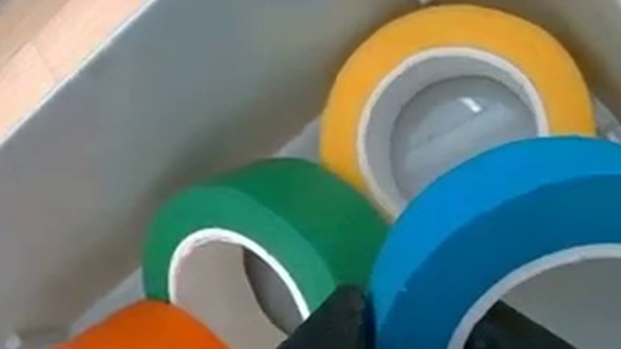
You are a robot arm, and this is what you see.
1. What's the depth of the grey bin at [90, 144] in this frame?
a: 8.7 centimeters
b: 20.5 centimeters
c: 31.4 centimeters
d: 13.4 centimeters
d
2. Check: point [385, 129] nearer than 39 centimeters to camera?
a: No
b: Yes
b
3. Depth check: which is nearer the camera, point [499, 262] or point [17, 310]?
a: point [17, 310]
b: point [499, 262]
b
